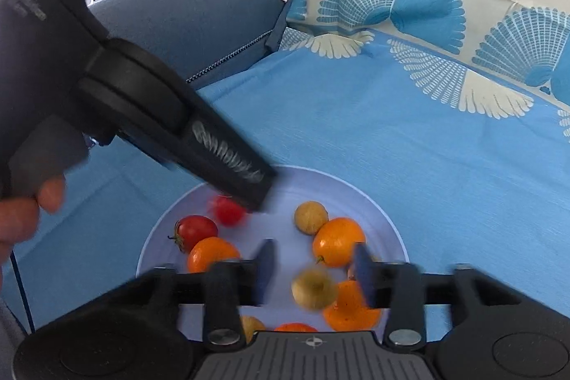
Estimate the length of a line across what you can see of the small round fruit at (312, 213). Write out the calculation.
Actual size ≈ 2.6 cm
Edge pixels: (298, 229), (321, 204)
Apparent size = √((321 − 298)² + (229 − 204)²) = 34 px
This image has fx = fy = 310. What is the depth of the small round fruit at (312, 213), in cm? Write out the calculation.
Distance from the camera = focal length × actual size / apparent size = 310 × 2.6 / 34 = 23.7 cm
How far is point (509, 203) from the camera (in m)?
0.270
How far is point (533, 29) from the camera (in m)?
0.361
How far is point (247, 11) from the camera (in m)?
0.432
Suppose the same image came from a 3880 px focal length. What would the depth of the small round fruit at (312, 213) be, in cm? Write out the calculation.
Distance from the camera = focal length × actual size / apparent size = 3880 × 2.6 / 34 = 296.7 cm
